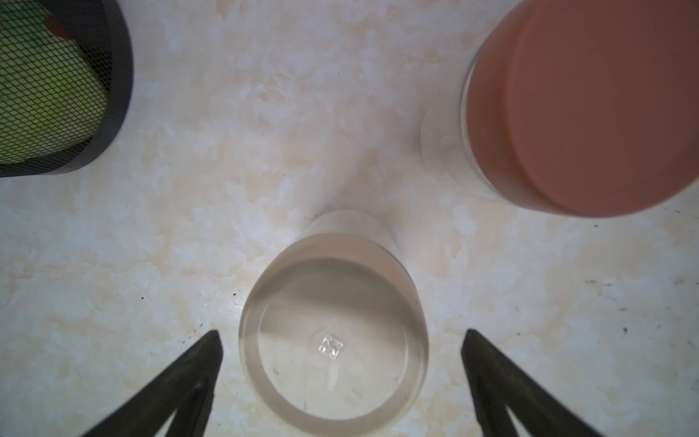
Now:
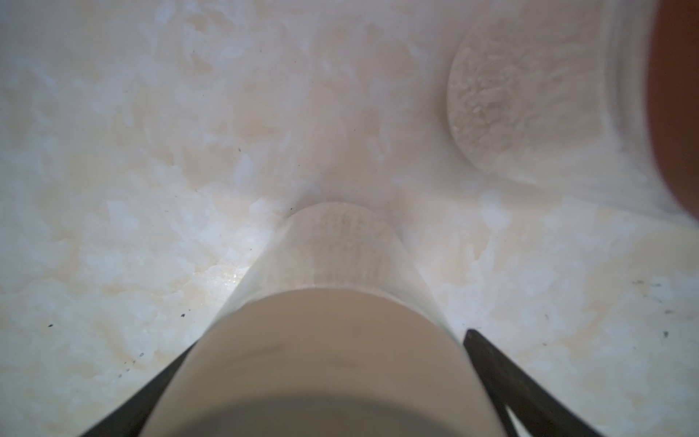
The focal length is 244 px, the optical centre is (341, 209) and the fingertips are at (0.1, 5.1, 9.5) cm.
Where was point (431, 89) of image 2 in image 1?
[412, 135]
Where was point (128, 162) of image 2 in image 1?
[211, 182]
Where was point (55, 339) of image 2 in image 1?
[143, 309]
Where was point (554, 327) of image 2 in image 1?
[524, 319]
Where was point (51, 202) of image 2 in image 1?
[158, 208]
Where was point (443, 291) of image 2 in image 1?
[429, 283]
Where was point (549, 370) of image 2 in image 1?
[525, 358]
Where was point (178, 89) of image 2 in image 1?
[247, 136]
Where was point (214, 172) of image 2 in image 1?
[265, 189]
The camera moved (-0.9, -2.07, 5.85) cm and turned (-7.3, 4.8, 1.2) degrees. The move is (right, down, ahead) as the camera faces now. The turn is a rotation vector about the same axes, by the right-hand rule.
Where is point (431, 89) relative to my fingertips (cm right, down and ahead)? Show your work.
In image 1: (412, 135)
Lens distortion: small
Without the rotation = (412, 135) rotated by (7.3, -4.8, -1.2) degrees = (391, 100)
Shift in x = 391 - 431 = -40 px
Pixels from centre = 391 - 341 = 50 px
Depth = (focal length * move right - pixels from centre * move ahead) / shift = (244 * (-0.9) - 50 * 5.85) / (-40) = (-219.6 - 292.5) / (-40) = -512.1 / (-40) = 12.8 cm
Right of the camera ~ 4.7 cm
Down from the camera ~ -5.9 cm
Offset = (right, down, depth) - fingertips = (4.7, -5.9, 12.8) - (0.1, 5.1, 9.5) = (4.6, -11.0, 3.3) cm
Between the fingers? no
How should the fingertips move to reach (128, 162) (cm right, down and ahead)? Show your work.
In image 1: (211, 182)
Lens distortion: small
Without the rotation = (211, 182) rotated by (7.3, -4.8, -1.2) degrees = (179, 151)
Shift in x = 179 - 128 = 51 px
Pixels from centre = 179 - 341 = -162 px
Depth = (focal length * move right - pixels from centre * move ahead) / shift = (244 * (-0.9) - (-162) * 5.85) / 51 = (-219.6 - (-947.7)) / 51 = 728.1 / 51 = 14.3 cm
Right of the camera ~ -12.5 cm
Down from the camera ~ -2.6 cm
Offset = (right, down, depth) - fingertips = (-12.5, -2.6, 14.3) - (0.1, 5.1, 9.5) = (-12.6, -7.7, 4.8) cm
Between the fingers? no
